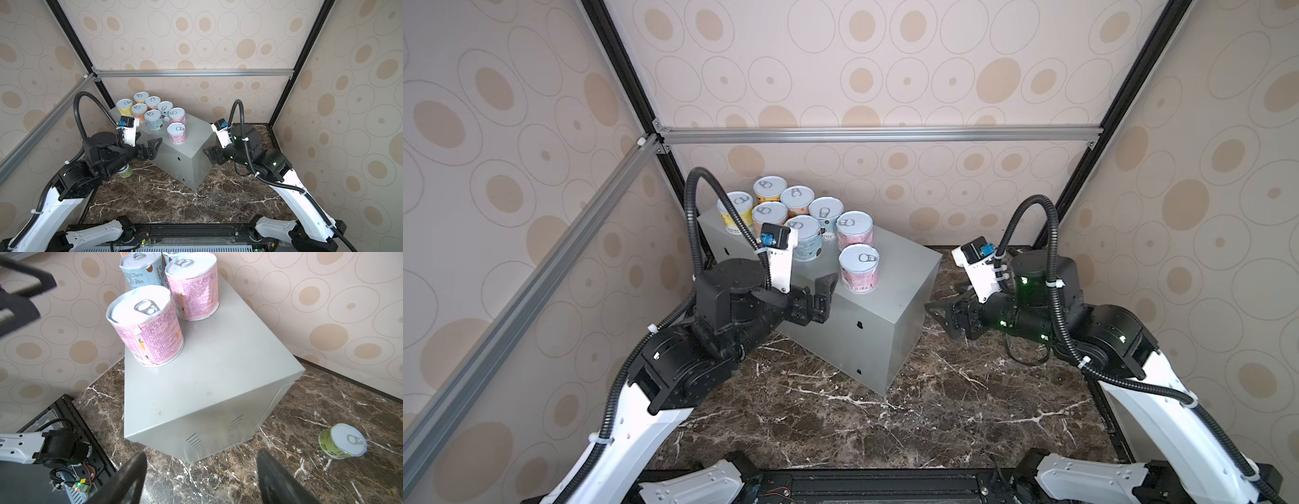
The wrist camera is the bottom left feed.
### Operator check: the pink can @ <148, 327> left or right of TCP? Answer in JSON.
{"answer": "left"}

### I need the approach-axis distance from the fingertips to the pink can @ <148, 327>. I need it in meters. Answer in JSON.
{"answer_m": 0.090}

